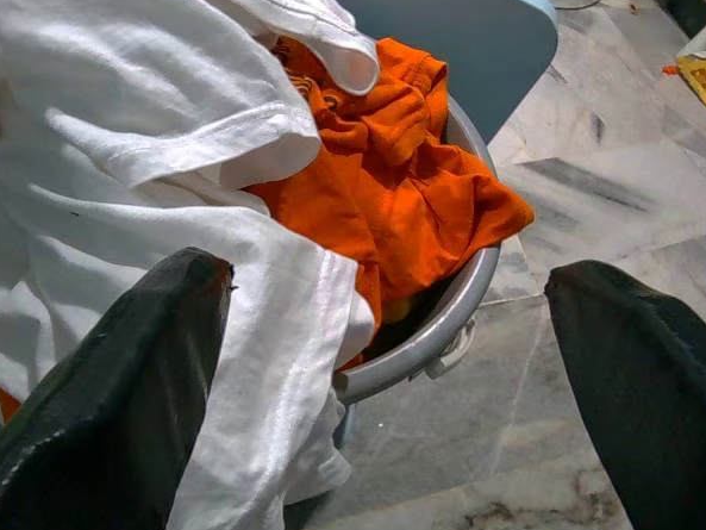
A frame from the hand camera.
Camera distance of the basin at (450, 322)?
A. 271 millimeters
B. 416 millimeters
A
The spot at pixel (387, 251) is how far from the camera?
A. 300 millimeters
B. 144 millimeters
A
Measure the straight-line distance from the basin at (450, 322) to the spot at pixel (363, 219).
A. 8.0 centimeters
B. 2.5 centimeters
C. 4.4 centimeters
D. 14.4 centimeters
A
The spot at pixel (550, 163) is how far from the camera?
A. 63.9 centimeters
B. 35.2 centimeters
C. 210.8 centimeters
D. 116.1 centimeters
D
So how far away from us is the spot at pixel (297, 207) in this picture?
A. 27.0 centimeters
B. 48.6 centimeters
A
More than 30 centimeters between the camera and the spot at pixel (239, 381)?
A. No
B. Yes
A
